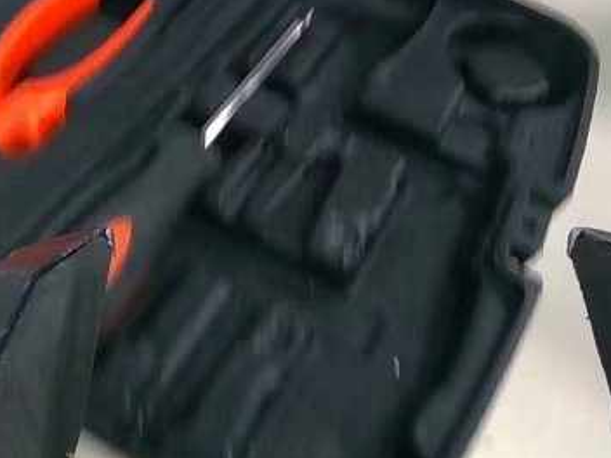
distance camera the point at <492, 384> 0.184 m
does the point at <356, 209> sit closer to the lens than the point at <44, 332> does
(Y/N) N
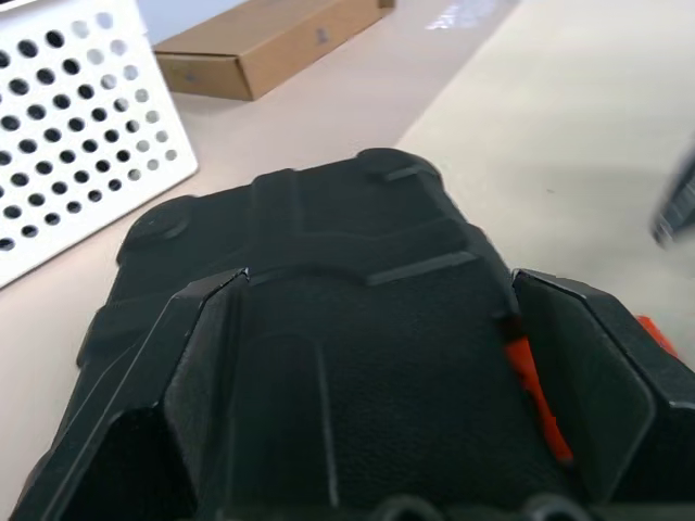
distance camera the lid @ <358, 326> 0.109 m
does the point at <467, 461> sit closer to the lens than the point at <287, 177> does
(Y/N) Y
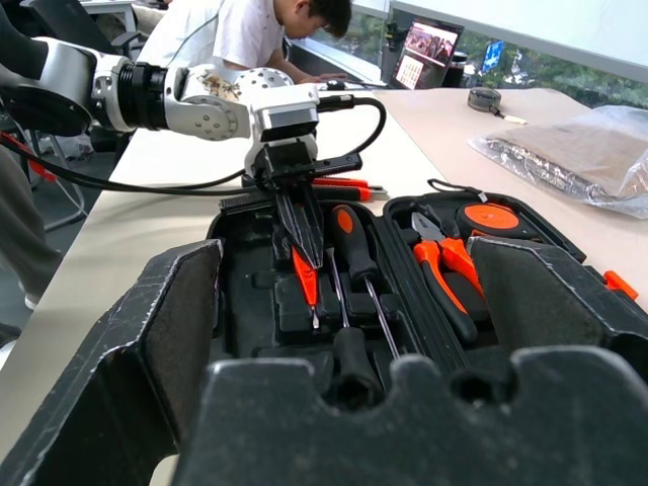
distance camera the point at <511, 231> 0.339 m
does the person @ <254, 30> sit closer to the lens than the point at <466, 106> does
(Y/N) N
